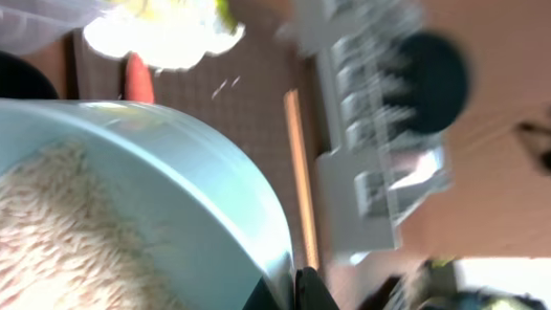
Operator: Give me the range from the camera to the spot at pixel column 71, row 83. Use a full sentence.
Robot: Measured from the camera, the spot at pixel column 71, row 83 is 23.4 cm away.
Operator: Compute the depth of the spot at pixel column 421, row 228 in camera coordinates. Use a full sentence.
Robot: Measured from the camera, the spot at pixel column 421, row 228 is 98.6 cm away.
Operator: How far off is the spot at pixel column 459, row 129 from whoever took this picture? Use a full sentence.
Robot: In camera coordinates, the spot at pixel column 459, row 129 has a depth of 94.9 cm.
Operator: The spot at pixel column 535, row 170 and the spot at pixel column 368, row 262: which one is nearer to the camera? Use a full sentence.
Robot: Measured from the camera, the closer of the spot at pixel column 535, row 170 and the spot at pixel column 368, row 262 is the spot at pixel column 368, row 262.
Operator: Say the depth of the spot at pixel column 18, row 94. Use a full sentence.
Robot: The spot at pixel column 18, row 94 appears at a camera distance of 19.3 cm.
